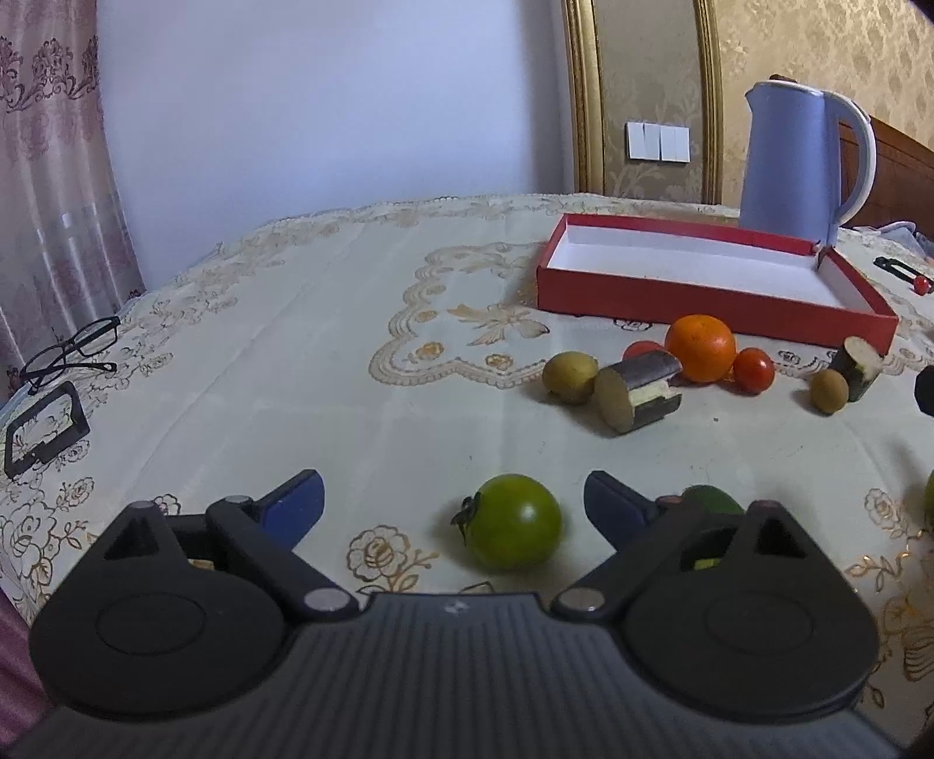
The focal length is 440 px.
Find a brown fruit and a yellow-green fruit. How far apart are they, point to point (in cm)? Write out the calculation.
Brown fruit: pixel (829, 390), depth ≈ 18.2 cm
Yellow-green fruit: pixel (570, 377), depth ≈ 21.4 cm
Gap in the image plane ≈ 15.9 cm
Depth gap = 21.4 - 18.2 = 3.2 cm
Straight-line distance = sqrt(gap in the image plane^2 + depth gap^2) = sqrt(15.9^2 + 3.2^2) = 16.2 cm
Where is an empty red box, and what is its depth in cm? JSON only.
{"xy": [701, 304], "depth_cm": 27.0}
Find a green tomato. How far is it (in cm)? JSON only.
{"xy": [514, 529], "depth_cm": 13.4}
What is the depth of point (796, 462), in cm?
16.4
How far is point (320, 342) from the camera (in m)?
0.312
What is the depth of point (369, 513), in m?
0.173
